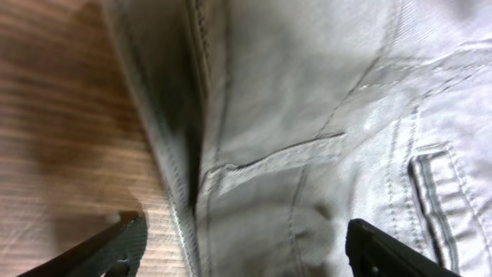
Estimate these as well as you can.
<question>Approach-axis distance from fingertips to the grey cloth at (340, 93), please.</question>
<answer>Still 37mm.</answer>
<question>Should the hand be moved left or right to match up with the grey cloth at (340, 93)?</question>
<answer>Looks like right.</answer>
